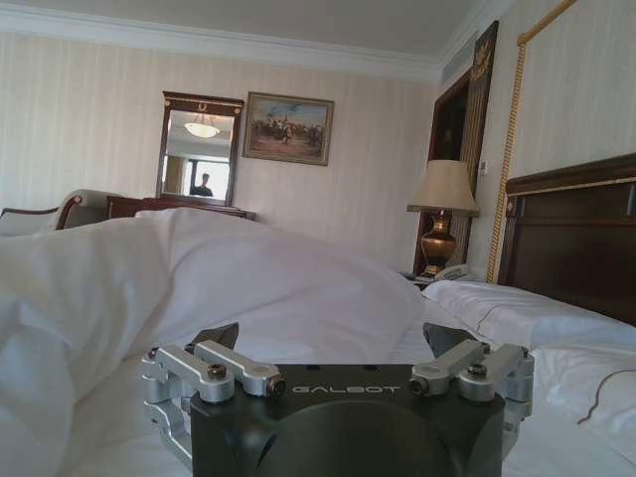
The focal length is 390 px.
The actual distance between the point at column 393, row 56 and the point at column 30, row 122 is close to 11.2 feet.
The depth of the point at column 320, row 313 is 1.8 feet.
The depth of the point at column 30, row 122 is 11.8 feet.
Between the point at column 384, row 318 and the point at column 280, row 55, the lens is nearest to the point at column 384, row 318.
